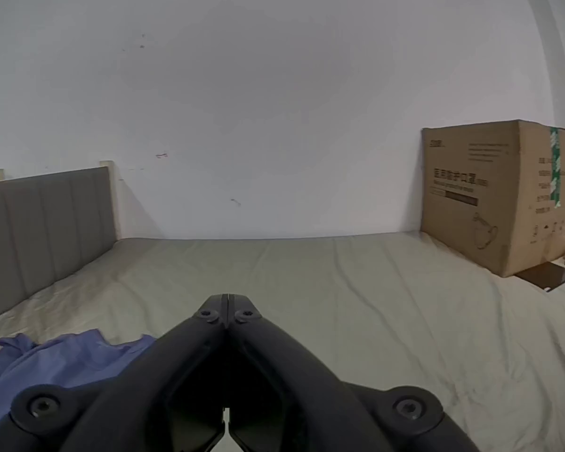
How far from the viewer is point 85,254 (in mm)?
836

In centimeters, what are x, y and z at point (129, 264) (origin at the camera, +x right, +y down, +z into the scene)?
(-54.3, 15.8, 85.9)

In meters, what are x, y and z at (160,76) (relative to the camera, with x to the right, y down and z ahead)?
(-0.532, -0.668, 0.980)

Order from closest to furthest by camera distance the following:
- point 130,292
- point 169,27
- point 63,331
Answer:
point 63,331, point 130,292, point 169,27

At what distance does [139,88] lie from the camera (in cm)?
98.2

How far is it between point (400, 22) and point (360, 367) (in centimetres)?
142.9

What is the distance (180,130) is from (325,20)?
0.858 metres

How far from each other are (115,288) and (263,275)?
1.509ft

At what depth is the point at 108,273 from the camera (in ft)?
2.500

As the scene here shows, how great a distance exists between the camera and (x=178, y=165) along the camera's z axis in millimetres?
1104

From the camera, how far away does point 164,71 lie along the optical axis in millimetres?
975

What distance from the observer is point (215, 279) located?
0.804 m

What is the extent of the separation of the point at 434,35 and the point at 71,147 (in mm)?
2003

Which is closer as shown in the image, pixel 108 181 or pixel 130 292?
pixel 130 292

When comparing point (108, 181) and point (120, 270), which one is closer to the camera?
point (120, 270)

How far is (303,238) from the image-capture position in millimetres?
1196

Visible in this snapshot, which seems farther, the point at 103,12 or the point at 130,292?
the point at 103,12

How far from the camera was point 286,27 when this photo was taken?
3.199 feet

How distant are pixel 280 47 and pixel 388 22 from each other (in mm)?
583

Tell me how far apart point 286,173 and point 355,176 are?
1.064 feet

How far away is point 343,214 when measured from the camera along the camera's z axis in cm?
123.7

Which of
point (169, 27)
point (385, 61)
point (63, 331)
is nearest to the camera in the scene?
point (63, 331)

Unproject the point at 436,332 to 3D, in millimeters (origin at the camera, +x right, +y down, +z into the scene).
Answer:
(357, 249, 532)
